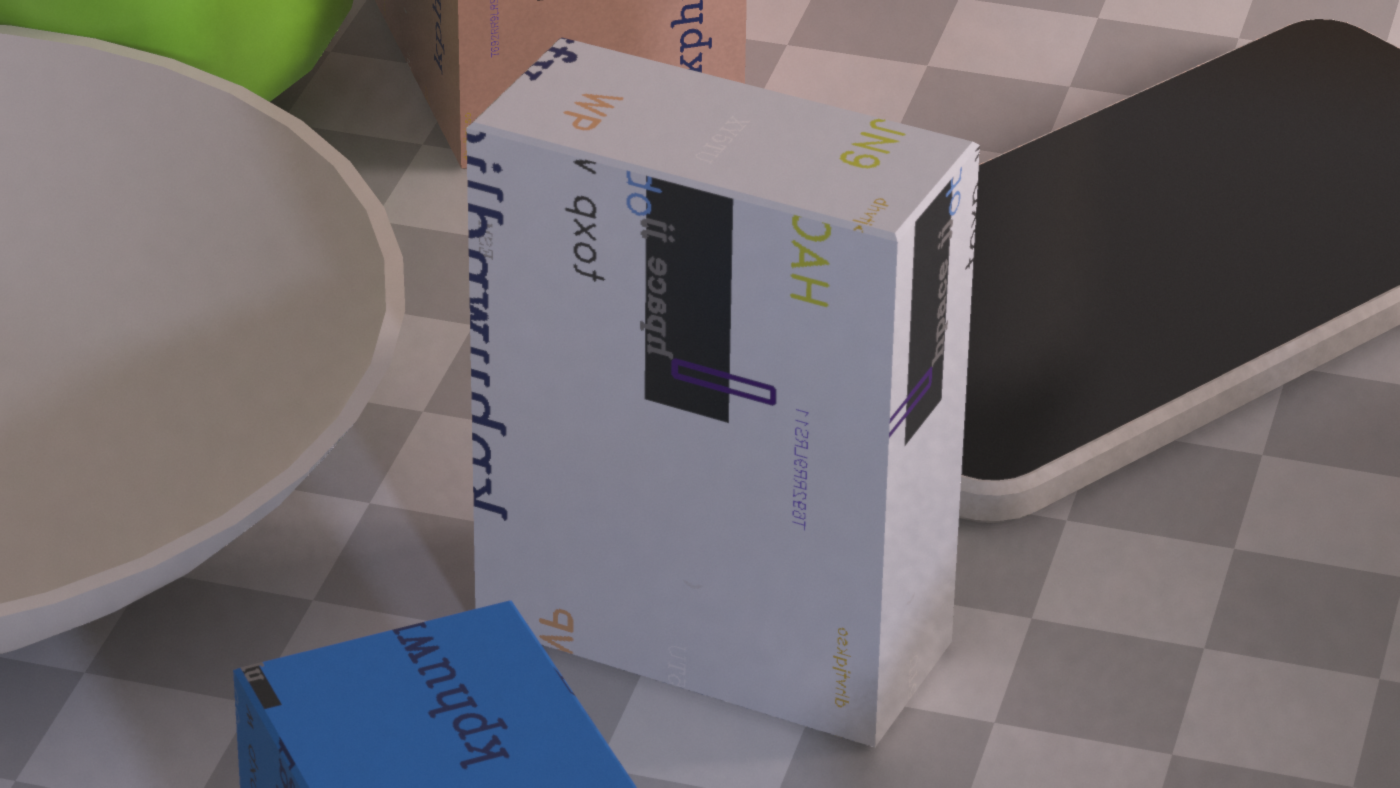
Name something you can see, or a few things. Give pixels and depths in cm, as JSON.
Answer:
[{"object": "box", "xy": [719, 382], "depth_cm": 64.0}]

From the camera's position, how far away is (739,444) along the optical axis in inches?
25.38

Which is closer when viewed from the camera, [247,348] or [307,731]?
[307,731]

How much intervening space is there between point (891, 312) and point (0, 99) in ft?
0.690

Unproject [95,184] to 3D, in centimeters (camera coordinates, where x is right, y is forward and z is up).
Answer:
(-10.3, 75.8, 3.6)

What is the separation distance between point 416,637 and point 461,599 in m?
0.073

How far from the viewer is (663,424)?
0.649 m

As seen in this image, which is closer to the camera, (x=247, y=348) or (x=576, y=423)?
(x=576, y=423)

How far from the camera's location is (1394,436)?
0.734 meters

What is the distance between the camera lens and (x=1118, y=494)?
719mm

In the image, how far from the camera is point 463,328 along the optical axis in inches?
29.79

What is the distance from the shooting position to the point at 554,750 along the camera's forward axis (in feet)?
1.968

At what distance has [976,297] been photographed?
75.2cm

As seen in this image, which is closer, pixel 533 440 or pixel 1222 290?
pixel 533 440

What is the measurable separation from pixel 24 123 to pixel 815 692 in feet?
0.624

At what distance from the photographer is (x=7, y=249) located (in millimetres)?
757

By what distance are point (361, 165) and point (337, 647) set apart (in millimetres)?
198

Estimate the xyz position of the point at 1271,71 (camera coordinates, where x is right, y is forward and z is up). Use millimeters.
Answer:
(105, 816, 59)
